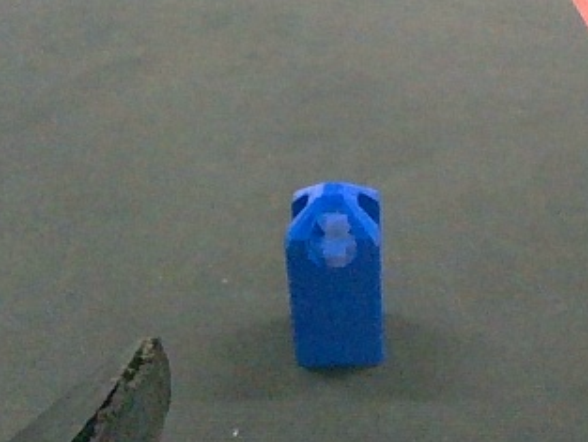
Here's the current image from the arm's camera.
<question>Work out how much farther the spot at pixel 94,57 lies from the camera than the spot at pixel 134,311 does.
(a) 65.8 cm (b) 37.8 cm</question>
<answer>(b) 37.8 cm</answer>
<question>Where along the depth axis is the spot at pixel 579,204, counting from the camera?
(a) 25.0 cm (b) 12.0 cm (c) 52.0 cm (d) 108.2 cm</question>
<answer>(c) 52.0 cm</answer>
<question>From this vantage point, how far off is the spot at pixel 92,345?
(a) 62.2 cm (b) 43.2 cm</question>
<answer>(b) 43.2 cm</answer>
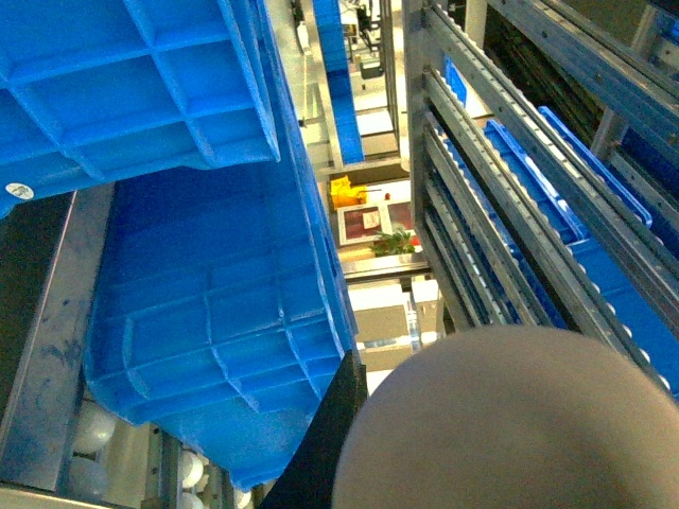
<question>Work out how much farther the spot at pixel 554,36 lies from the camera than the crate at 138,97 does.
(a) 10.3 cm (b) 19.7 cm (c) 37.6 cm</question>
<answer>(c) 37.6 cm</answer>
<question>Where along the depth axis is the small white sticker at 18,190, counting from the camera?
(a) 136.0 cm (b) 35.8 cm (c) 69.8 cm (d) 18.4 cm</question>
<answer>(d) 18.4 cm</answer>
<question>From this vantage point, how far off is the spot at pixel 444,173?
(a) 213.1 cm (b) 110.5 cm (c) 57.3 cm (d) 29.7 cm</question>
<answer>(b) 110.5 cm</answer>
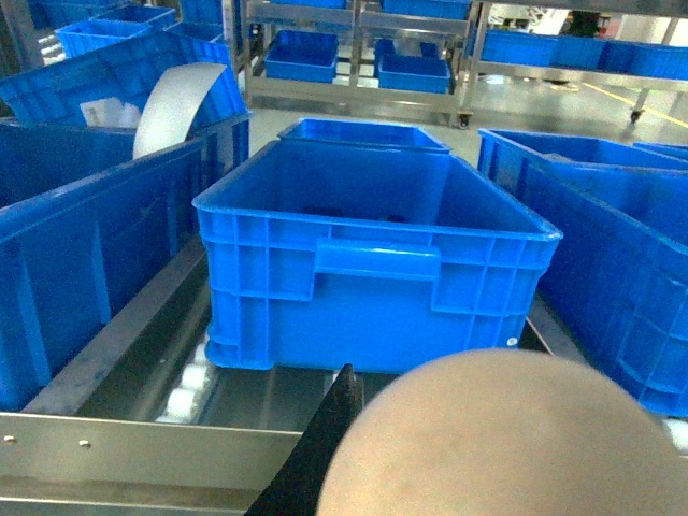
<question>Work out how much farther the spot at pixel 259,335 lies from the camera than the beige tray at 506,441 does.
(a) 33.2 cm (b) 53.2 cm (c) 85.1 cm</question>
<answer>(a) 33.2 cm</answer>
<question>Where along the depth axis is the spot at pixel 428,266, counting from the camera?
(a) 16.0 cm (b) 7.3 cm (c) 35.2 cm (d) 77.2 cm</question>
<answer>(c) 35.2 cm</answer>
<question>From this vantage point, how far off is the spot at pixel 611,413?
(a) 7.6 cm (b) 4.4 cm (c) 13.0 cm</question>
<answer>(a) 7.6 cm</answer>
